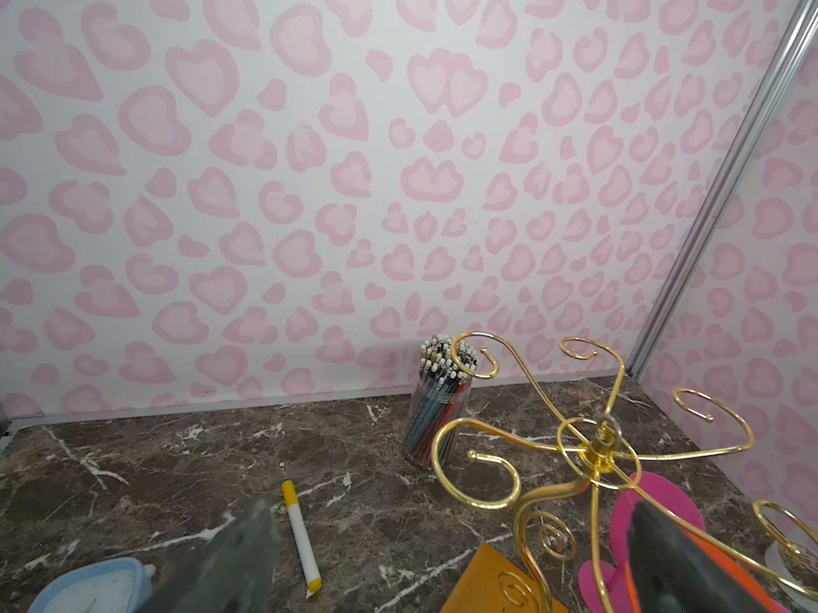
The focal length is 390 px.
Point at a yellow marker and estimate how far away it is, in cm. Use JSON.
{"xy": [288, 485], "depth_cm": 53.2}
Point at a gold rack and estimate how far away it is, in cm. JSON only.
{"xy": [593, 456], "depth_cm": 26.5}
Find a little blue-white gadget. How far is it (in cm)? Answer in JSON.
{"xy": [77, 610], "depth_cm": 36.5}
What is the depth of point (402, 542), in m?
0.52
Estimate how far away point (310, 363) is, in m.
0.69
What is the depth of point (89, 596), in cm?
37.4
